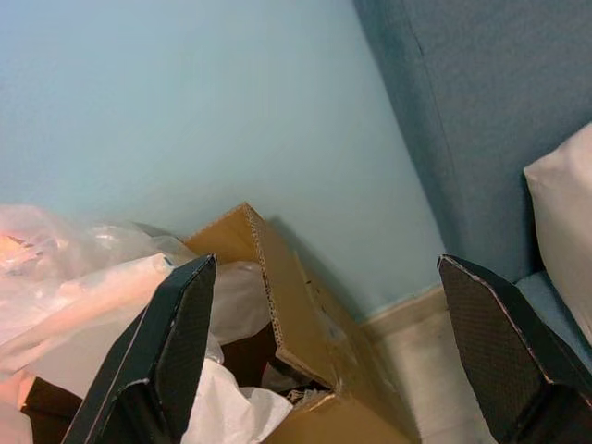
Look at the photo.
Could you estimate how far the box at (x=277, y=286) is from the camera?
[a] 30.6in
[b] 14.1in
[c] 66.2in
b
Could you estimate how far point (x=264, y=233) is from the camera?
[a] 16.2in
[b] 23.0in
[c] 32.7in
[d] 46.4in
a
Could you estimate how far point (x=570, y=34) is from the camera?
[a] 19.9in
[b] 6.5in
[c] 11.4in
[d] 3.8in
c
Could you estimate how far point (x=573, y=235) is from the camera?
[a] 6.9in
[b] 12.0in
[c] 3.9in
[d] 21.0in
b
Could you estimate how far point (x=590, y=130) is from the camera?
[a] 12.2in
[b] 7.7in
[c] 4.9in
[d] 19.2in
a
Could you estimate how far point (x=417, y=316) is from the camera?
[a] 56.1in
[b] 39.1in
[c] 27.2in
c
